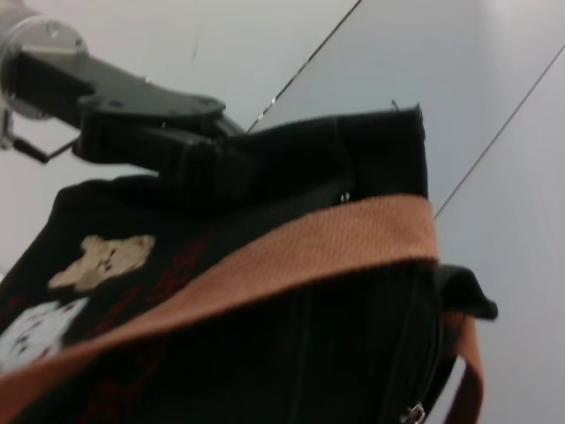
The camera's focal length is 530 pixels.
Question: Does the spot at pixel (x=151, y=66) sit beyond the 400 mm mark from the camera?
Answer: yes

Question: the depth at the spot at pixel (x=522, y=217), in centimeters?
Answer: roughly 63.3 cm

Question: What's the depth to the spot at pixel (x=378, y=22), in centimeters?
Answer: roughly 91.0 cm

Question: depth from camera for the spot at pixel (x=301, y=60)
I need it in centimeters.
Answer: roughly 92.6 cm

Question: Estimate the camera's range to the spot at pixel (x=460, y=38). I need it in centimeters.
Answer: roughly 81.7 cm

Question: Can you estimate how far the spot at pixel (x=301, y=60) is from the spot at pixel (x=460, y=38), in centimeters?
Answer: roughly 26.2 cm

